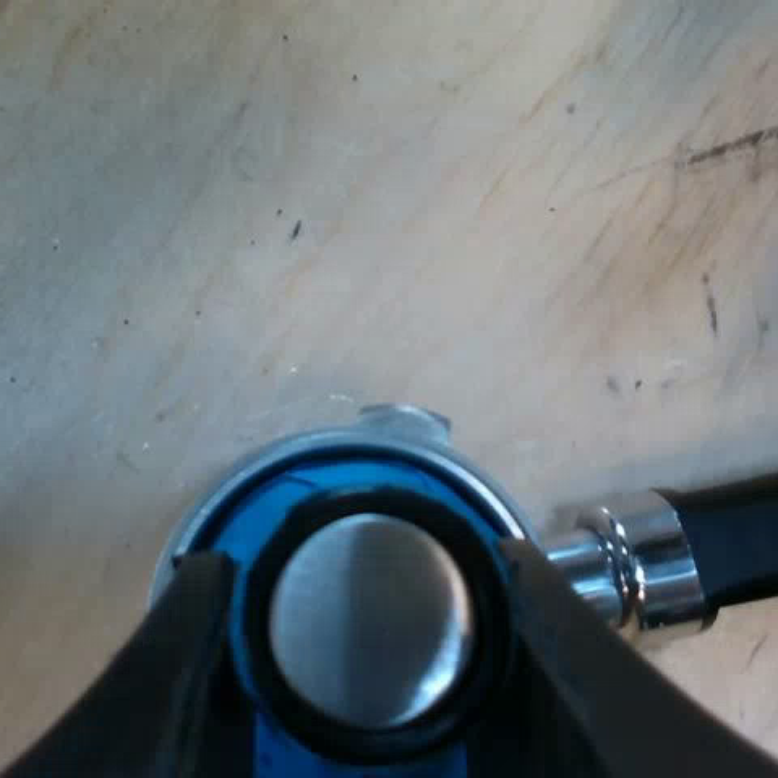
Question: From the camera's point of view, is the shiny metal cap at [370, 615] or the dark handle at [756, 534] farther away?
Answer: The dark handle

